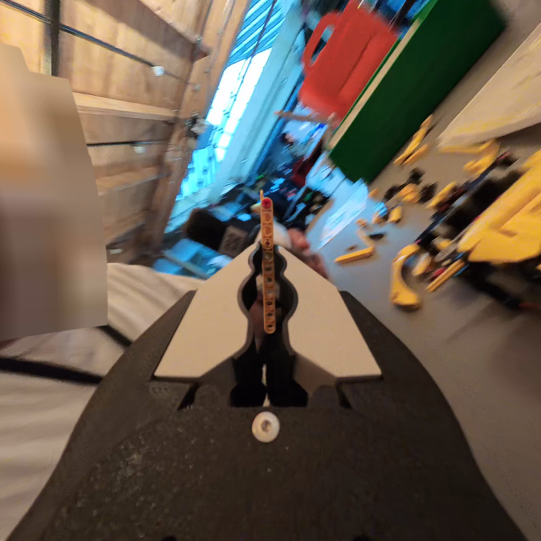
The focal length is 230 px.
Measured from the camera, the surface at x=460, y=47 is 33.1 centimeters away.
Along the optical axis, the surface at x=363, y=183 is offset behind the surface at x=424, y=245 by 29.6 centimeters.
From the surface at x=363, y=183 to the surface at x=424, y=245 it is 34.7 centimeters.
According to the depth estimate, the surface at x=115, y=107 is 309.5 centimeters from the camera.
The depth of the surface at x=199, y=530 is 3.7 centimeters.
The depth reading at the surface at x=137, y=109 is 348.6 centimeters.
